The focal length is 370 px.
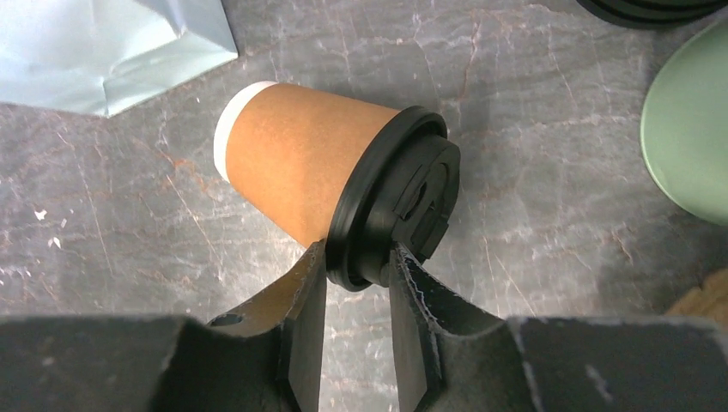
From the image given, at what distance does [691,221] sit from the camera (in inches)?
7.52

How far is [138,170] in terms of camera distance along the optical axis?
0.261 metres

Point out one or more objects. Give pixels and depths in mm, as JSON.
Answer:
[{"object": "takeout coffee", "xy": [300, 162], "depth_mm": 150}, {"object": "black lid", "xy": [404, 202], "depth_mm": 134}]

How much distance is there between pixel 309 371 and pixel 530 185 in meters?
0.167

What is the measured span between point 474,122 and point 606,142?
69mm

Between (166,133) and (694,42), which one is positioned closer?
(694,42)

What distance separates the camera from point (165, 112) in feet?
0.822

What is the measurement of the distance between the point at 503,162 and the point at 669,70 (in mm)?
86

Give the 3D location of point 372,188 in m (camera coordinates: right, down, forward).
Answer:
(0.004, -0.007, 0.133)

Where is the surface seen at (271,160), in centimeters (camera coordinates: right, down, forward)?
(-3.9, -2.0, 16.0)

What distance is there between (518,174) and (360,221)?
0.116 metres

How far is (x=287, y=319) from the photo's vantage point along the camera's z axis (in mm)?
73

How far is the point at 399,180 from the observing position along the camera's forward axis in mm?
135

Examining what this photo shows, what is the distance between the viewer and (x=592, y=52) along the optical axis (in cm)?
19.1

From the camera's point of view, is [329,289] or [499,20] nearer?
[499,20]

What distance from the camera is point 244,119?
0.569ft

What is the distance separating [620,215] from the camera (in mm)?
198

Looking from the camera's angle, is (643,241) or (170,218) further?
(170,218)
